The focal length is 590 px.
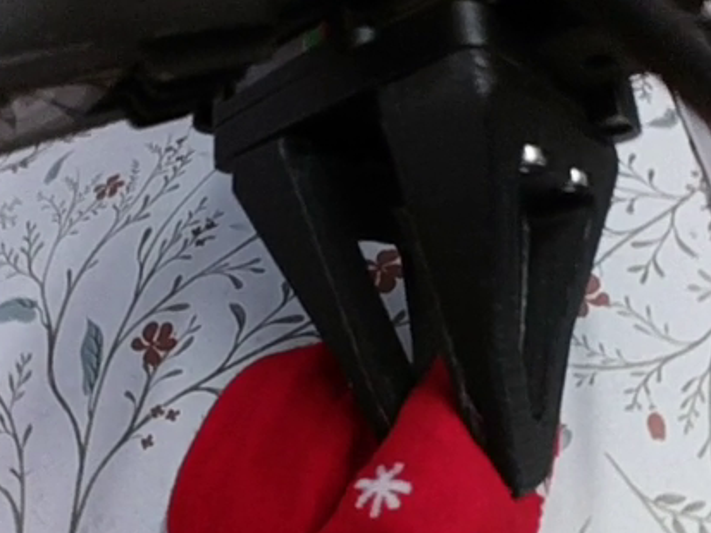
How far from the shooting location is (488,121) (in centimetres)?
8.5

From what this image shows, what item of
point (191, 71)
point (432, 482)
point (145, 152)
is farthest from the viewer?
point (145, 152)

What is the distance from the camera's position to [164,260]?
195 mm

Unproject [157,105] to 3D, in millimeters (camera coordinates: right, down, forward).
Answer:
(-25, -20, 70)

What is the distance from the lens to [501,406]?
0.10 m

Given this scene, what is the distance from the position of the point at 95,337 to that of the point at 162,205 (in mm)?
62

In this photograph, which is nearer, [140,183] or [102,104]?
[102,104]

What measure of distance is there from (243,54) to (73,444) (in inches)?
5.06

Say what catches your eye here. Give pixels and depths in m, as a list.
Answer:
- socks (279, 513): 0.114 m

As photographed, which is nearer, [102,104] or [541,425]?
[102,104]

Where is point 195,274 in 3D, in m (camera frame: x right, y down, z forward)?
(-0.053, 0.002, 0.190)

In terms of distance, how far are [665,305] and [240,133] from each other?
0.14 metres

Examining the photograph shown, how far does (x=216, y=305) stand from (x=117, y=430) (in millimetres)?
50

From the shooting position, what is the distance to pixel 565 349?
118 mm

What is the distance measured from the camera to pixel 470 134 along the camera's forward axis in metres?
0.09

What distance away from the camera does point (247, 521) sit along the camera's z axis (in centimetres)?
11.4

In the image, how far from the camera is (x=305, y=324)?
172 mm

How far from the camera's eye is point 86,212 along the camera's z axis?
218 millimetres
